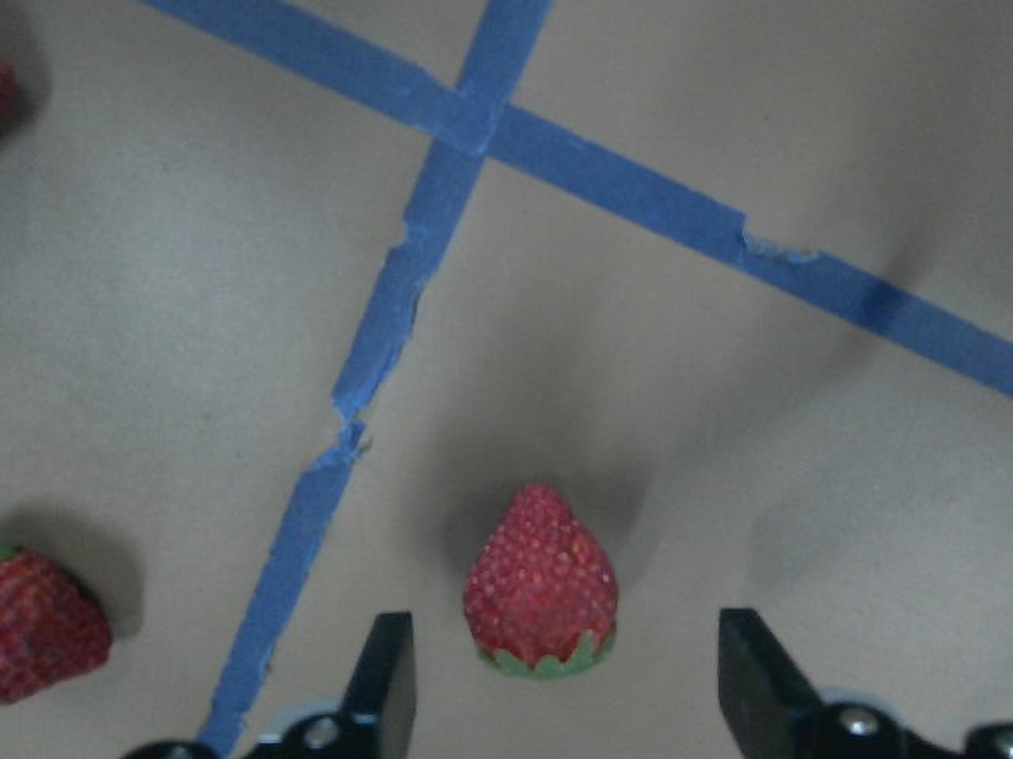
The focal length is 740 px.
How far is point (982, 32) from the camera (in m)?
0.126
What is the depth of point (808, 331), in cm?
14.5
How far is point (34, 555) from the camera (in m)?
0.153
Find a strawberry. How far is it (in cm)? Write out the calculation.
Position in the image: (540, 592)
Endpoints: (502, 671), (587, 530)
Span in pixels = sqrt((587 - 502)**2 + (671 - 530)**2) = 165 px
Real span ~ 3.1 cm
Distance from the camera = focal length * real span / span in pixels = 740 * 3.1 / 165 = 13.9 cm
